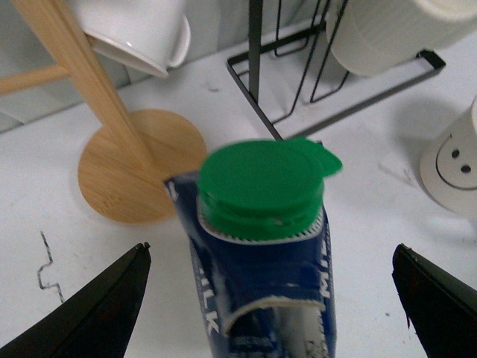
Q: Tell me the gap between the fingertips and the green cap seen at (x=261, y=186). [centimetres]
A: approximately 3.9 centimetres
